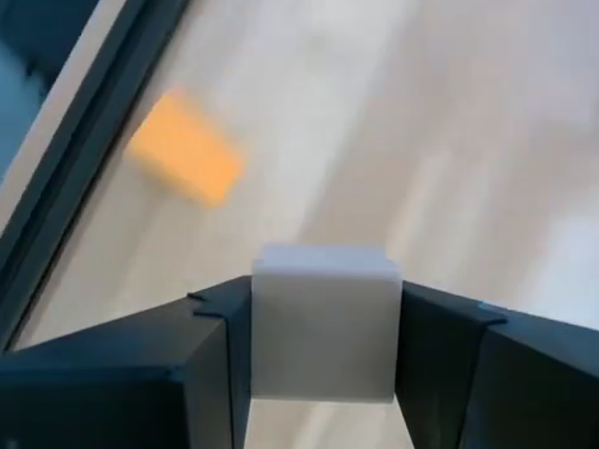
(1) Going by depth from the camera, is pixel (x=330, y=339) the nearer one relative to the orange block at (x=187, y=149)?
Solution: yep
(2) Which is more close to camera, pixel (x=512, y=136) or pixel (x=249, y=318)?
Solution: pixel (x=249, y=318)
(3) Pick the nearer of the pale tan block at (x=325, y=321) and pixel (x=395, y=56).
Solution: the pale tan block at (x=325, y=321)
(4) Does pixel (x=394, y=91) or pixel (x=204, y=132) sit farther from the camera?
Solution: pixel (x=394, y=91)
